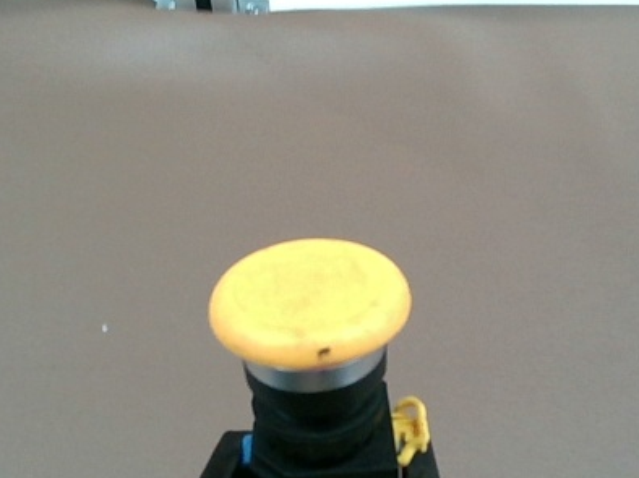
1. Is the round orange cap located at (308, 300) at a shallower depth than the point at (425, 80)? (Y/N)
Y.
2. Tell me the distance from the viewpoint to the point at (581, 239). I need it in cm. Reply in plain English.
Its depth is about 29.8 centimeters.
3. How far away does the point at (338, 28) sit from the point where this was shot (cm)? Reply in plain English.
I'd say 44.3 centimeters.
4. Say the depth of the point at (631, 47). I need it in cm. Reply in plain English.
The point at (631, 47) sits about 42.1 centimeters away.
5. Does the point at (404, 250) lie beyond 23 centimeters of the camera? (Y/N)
Y.
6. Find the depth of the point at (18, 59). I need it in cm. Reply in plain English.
About 41.9 centimeters.
